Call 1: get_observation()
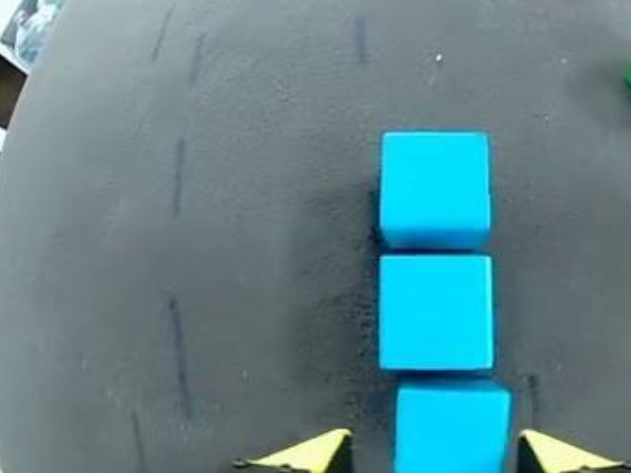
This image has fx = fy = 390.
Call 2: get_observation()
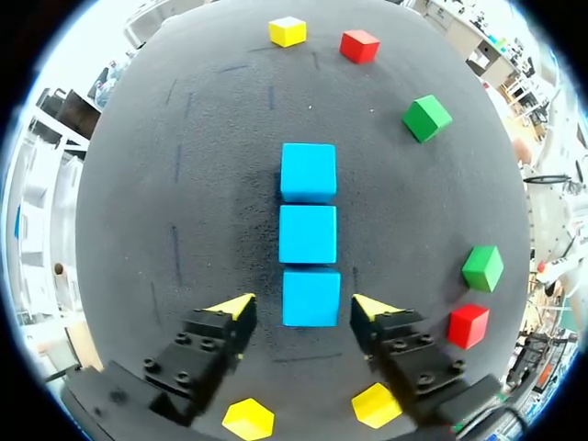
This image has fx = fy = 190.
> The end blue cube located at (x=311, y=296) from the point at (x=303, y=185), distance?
2.3 in
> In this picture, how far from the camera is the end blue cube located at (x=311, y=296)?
3.7 in
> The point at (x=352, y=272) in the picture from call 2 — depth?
5.0 in
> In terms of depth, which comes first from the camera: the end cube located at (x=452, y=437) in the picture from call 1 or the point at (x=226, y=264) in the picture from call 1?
the end cube located at (x=452, y=437) in the picture from call 1
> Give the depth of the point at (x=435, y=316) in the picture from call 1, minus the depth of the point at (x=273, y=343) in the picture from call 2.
-1.0 in
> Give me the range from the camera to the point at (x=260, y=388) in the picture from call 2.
4.5 in
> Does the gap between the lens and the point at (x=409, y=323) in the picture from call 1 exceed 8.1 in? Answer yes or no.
no
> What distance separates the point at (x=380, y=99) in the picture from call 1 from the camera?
5.7 in
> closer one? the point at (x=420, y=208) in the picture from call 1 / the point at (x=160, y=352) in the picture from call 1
the point at (x=420, y=208) in the picture from call 1
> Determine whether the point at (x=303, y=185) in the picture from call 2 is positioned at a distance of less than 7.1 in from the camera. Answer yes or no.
yes
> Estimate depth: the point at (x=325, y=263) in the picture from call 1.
5.3 in
